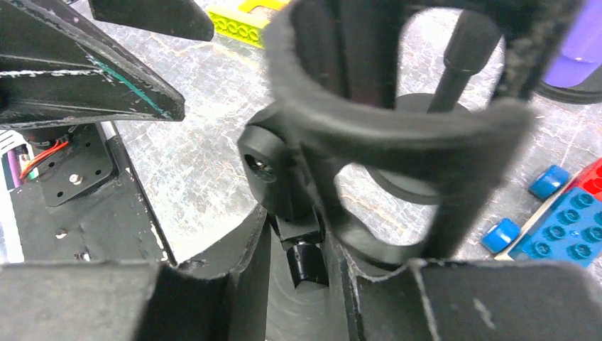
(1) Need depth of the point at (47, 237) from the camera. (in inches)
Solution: Approx. 11 inches.
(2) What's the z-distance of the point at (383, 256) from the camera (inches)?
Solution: Approx. 3 inches.
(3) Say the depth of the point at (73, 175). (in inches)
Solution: Approx. 12 inches.
